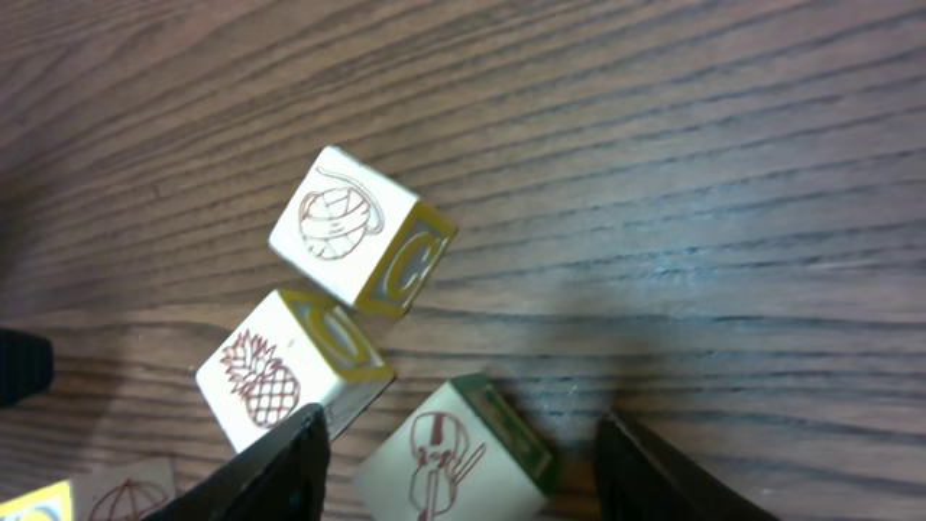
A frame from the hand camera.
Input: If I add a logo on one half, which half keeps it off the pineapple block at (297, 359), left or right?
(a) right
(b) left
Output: a
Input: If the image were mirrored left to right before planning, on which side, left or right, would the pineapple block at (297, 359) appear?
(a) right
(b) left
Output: a
